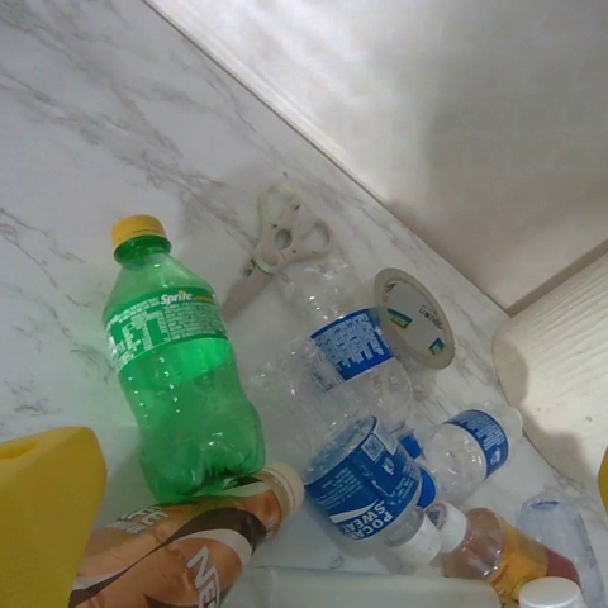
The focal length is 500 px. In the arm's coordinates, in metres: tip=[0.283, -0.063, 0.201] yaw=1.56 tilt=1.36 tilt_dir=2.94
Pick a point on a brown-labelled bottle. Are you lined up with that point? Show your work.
Brown-labelled bottle: pixel (177, 554)
Going straight down, the gripper lands at: (86, 591)
Gap right in the image ≈ 0.028 m
Gap up in the image ≈ 0.018 m
Image right, in the arm's axes = (cos(yaw), sin(yaw)) = (cos(1.56), sin(1.56)) = (0.011, 1.000)
Image up, in the arm's axes = (-sin(yaw), cos(yaw)) = (-1.000, 0.011)
Move = gap right × image right + gap up × image up = 0.028 × (0.011, 1.000) + 0.018 × (-1.000, 0.011) = (-0.018, 0.028) m
Goal = tip + move = (0.283, -0.063) + (-0.018, 0.028) = (0.265, -0.035) m
Distance to move = √((-0.018)² + 0.028²) = 0.033 m
Lined up (within 0.02 m)? 0.033 ≥ 0.02, so no
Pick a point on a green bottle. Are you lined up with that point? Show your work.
Green bottle: pixel (172, 348)
Going straight down, the gripper lands at: (86, 591)
Gap right in the image ≈ 0.001 m
Gap up in the image ≈ 0.106 m
Image right, in the arm's axes = (cos(yaw), sin(yaw)) = (cos(1.56), sin(1.56)) = (0.011, 1.000)
Image up, in the arm's axes = (-sin(yaw), cos(yaw)) = (-1.000, 0.011)
Move = gap right × image right + gap up × image up = 0.001 × (0.011, 1.000) + 0.106 × (-1.000, 0.011) = (-0.106, 0.002) m
Goal = tip + move = (0.283, -0.063) + (-0.106, 0.002) = (0.177, -0.061) m
Distance to move = √((-0.106)² + 0.002²) = 0.106 m
Lined up (within 0.02 m)? 0.106 ≥ 0.02, so no
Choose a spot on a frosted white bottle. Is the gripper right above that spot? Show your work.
Frosted white bottle: pixel (473, 443)
Going straight down, the gripper lands at: (86, 591)
Gap right in the image ≈ 0.239 m
Gap up in the image ≈ 0.144 m
Image right, in the arm's axes = (cos(yaw), sin(yaw)) = (cos(1.56), sin(1.56)) = (0.011, 1.000)
Image up, in the arm's axes = (-sin(yaw), cos(yaw)) = (-1.000, 0.011)
Move = gap right × image right + gap up × image up = 0.239 × (0.011, 1.000) + 0.144 × (-1.000, 0.011) = (-0.141, 0.241) m
Goal = tip + move = (0.283, -0.063) + (-0.141, 0.241) = (0.142, 0.178) m
Distance to move = √((-0.141)² + 0.241²) = 0.279 m
Lined up (within 0.02 m)? 0.279 ≥ 0.02, so no
